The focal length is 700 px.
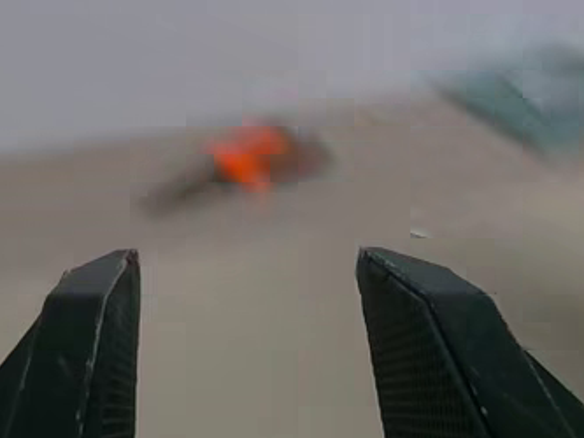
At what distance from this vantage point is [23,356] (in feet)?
0.22

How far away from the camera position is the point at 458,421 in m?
0.07

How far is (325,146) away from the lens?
1.951 ft

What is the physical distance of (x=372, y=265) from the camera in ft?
0.32

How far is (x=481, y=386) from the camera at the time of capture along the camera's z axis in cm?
6.9

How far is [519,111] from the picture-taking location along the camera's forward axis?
634 mm

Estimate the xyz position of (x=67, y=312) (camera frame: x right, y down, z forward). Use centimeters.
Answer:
(-2.4, 1.0, 7.4)

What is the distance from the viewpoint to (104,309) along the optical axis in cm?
7.5

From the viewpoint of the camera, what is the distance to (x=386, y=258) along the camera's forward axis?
9.6 cm

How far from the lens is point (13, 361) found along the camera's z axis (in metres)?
0.07
